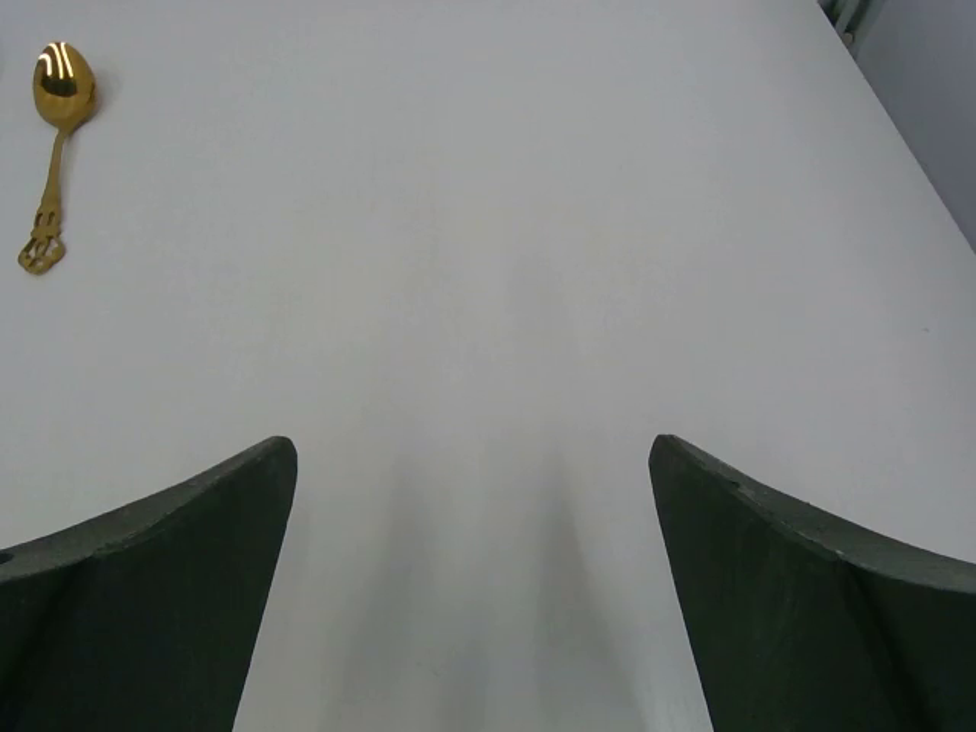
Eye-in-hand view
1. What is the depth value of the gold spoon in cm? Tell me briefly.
About 33.2 cm.
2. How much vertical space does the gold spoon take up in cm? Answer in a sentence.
I'd say 2.6 cm.
